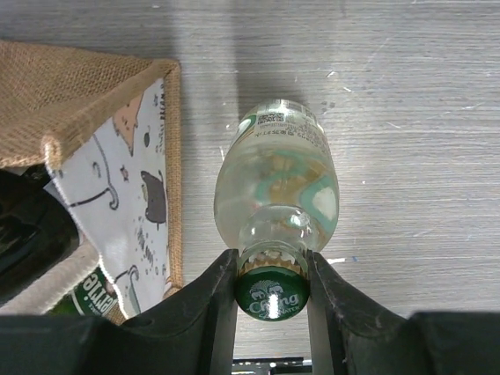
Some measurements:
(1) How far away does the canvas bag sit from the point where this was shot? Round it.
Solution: 22 cm
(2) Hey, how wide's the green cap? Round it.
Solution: 2 cm
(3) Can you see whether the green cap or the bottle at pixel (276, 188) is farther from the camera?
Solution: The bottle
